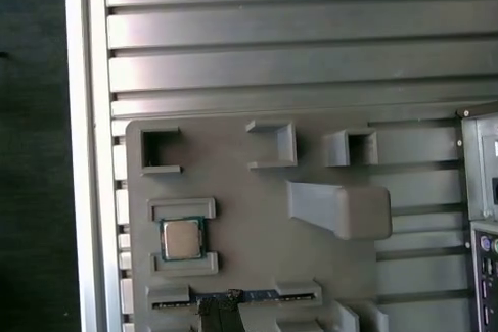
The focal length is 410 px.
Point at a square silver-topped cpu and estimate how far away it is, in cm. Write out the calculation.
Location: (181, 236)
Endpoints: (162, 240), (202, 238)
Size in pixels = sqrt((202 - 162)^2 + (240 - 238)^2) = 40 px
Real size ≈ 3.4 cm
Distance from the camera = focal length * real size / size in pixels = 410 * 3.4 / 40 = 34.9 cm
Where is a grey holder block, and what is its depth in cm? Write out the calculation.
Location: (354, 211)
Endpoints: (338, 237), (341, 186)
Size in pixels = sqrt((341 - 338)^2 + (237 - 186)^2) = 51 px
Real size ≈ 2.9 cm
Distance from the camera = focal length * real size / size in pixels = 410 * 2.9 / 51 = 23.3 cm
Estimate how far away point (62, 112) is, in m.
1.210
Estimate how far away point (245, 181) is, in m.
0.361
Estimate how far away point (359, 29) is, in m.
0.376
